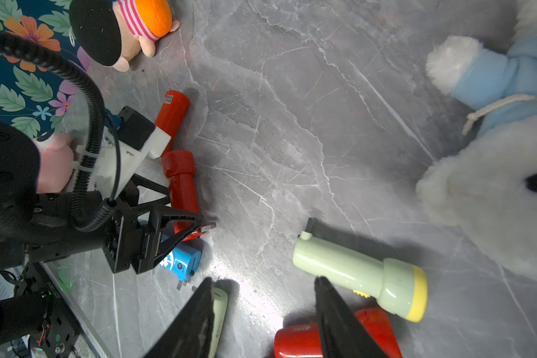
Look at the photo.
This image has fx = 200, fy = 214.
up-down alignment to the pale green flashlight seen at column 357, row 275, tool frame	9 cm down.
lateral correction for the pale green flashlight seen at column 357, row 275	Right.
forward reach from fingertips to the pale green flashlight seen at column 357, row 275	7 cm.
